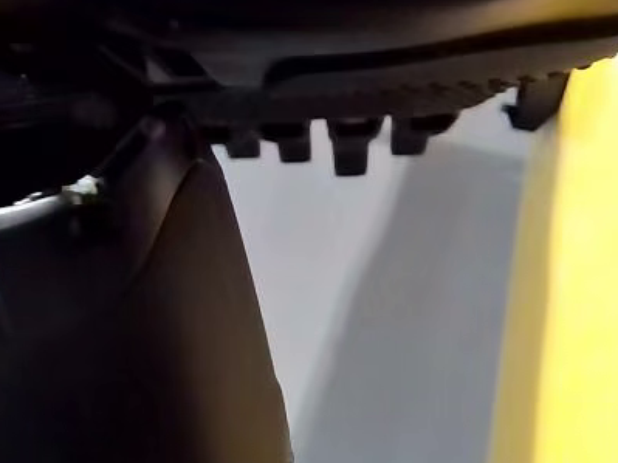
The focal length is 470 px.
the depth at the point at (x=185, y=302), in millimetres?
70 mm
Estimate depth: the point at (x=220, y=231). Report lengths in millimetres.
82 mm
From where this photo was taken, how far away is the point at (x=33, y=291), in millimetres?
55 mm
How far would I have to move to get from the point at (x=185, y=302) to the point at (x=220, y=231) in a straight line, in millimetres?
17 mm
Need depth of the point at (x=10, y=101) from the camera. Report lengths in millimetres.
66 mm
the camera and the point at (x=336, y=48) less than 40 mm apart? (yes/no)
No
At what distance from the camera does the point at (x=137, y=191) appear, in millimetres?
60 mm
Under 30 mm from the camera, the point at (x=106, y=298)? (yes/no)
No
